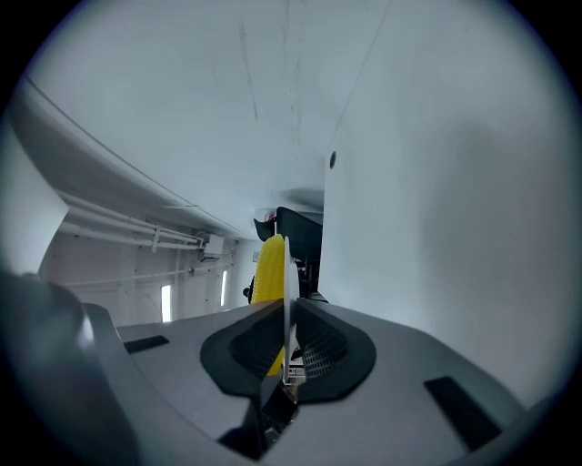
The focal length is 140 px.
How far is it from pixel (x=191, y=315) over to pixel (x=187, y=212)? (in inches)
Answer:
143.4 in
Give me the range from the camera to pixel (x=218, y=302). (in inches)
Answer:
174.8 in
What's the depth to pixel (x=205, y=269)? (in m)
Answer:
4.301 m
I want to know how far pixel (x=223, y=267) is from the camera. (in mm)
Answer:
4918 mm
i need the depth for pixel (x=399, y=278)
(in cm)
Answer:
14.2 cm
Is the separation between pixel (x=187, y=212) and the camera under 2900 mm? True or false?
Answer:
true
